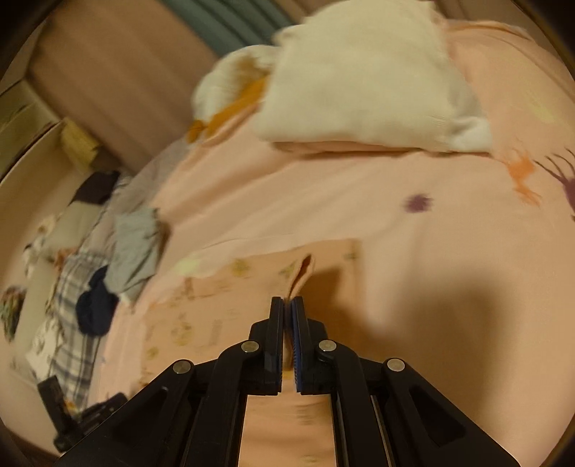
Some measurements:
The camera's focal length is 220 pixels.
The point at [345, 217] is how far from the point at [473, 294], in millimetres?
128 millimetres.
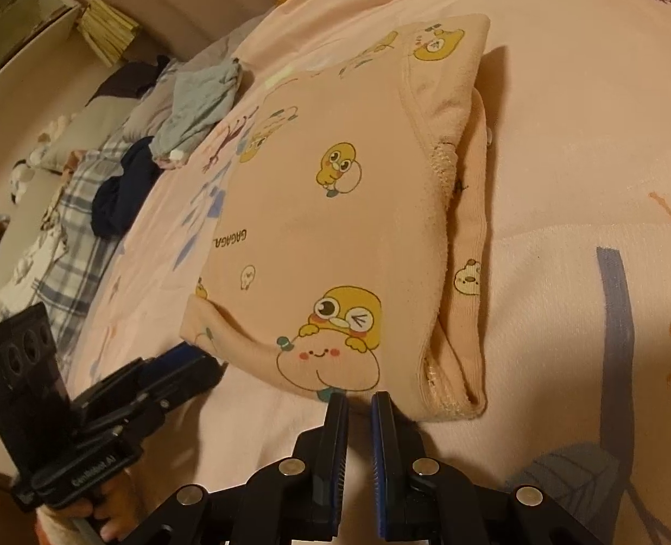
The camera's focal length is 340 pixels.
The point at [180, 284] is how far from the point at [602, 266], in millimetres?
280 millimetres.
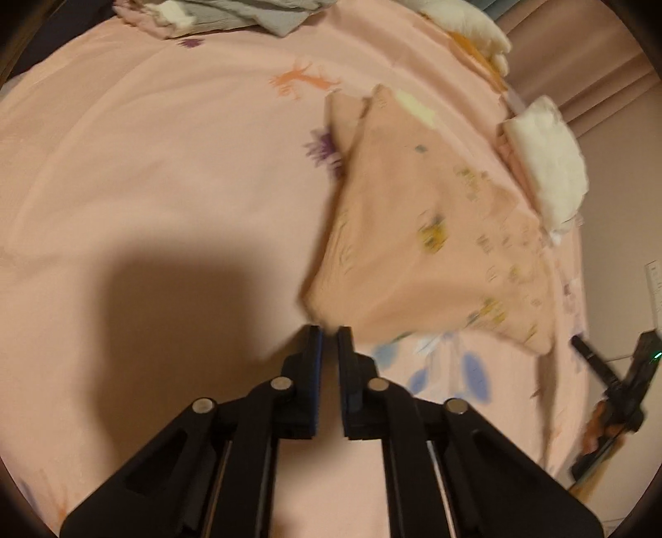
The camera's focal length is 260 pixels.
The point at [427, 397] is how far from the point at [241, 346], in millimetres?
109 millimetres.
